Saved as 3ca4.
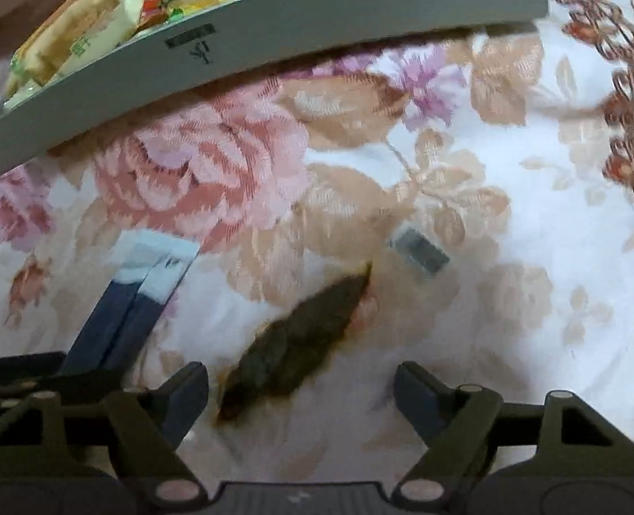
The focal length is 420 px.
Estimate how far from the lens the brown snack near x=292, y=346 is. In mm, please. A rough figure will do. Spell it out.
One hundred seventy-four millimetres.
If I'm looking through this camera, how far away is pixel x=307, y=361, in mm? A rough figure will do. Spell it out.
One hundred seventy millimetres.
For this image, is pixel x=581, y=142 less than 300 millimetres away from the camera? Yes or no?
Yes.
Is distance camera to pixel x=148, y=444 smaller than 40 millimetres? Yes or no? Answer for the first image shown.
No.
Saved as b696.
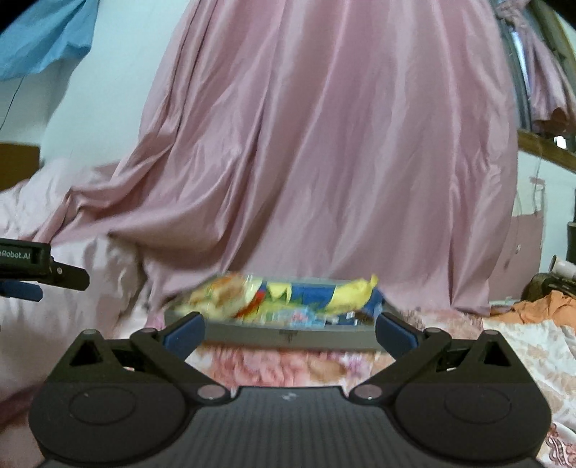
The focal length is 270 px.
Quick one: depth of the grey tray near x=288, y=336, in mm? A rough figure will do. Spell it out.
Three hundred thirty-one millimetres.
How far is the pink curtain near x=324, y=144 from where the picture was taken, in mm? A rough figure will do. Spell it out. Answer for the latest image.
Six hundred forty-eight millimetres.
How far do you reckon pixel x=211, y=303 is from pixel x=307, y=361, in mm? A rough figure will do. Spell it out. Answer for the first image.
Sixty millimetres.
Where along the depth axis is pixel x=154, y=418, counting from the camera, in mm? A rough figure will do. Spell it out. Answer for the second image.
Forty-two millimetres.
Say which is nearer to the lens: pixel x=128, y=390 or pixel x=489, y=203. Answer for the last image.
Pixel x=128, y=390.
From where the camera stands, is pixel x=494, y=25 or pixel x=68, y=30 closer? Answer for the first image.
Pixel x=494, y=25.
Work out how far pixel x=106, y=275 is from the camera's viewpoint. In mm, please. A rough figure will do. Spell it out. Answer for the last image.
Three hundred eighty millimetres.
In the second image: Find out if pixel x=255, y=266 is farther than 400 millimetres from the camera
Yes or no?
Yes.
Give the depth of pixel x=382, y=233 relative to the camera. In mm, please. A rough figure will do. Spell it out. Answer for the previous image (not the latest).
One hundred ninety-five millimetres.
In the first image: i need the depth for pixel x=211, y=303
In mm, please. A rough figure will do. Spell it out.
One hundred ninety-nine millimetres.
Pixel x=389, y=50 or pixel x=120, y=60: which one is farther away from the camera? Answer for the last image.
Pixel x=120, y=60.
